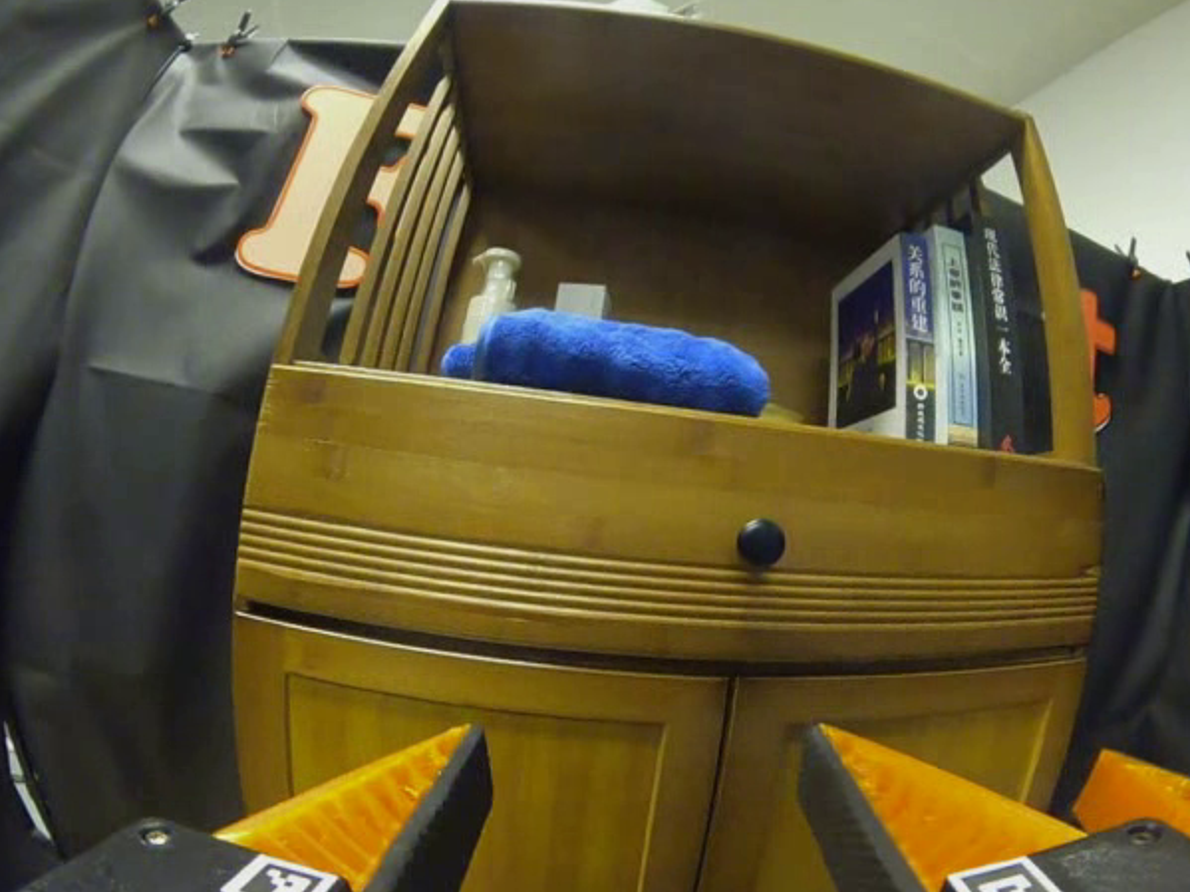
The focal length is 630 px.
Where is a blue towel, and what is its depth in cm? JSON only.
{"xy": [602, 360], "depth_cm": 35.2}
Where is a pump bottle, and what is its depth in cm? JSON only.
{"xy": [489, 297], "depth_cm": 57.9}
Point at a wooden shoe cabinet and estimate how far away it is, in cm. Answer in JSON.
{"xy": [652, 553], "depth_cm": 30.7}
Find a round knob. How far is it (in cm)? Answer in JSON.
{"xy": [761, 541], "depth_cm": 30.7}
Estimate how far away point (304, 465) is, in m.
0.291
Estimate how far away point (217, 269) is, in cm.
59.4
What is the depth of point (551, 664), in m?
0.300
